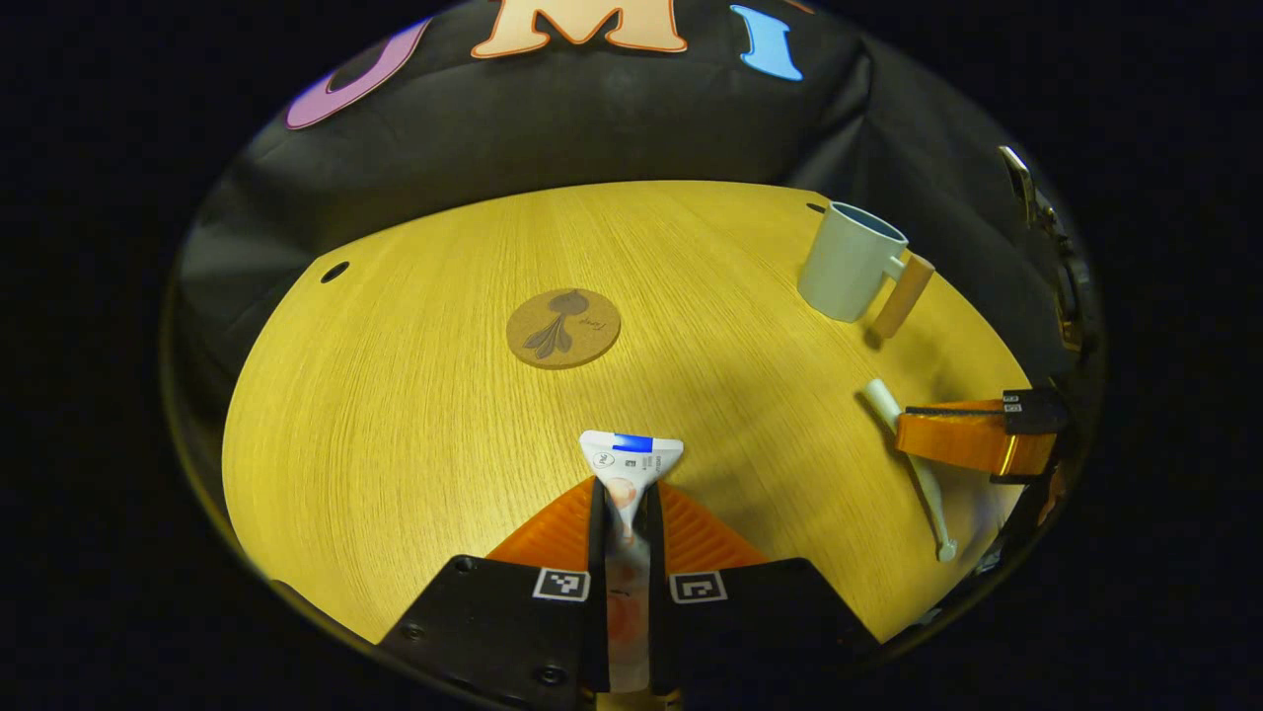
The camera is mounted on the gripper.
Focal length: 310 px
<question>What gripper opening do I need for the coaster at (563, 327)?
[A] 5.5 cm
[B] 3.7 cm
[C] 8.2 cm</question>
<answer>C</answer>
